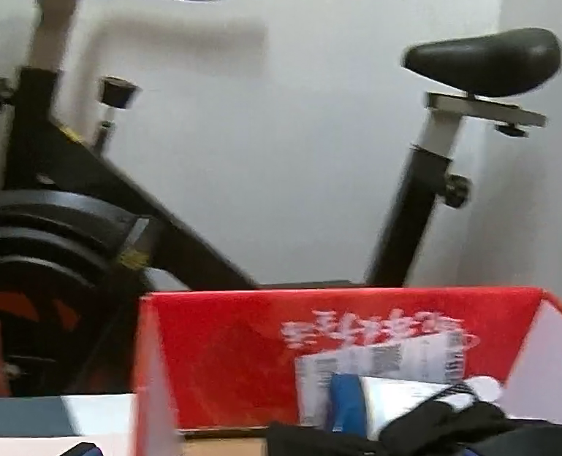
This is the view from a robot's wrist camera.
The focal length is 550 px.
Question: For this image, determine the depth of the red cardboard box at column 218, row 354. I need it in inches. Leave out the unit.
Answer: 14.1

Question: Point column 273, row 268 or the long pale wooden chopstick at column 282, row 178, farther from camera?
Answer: Not in the image

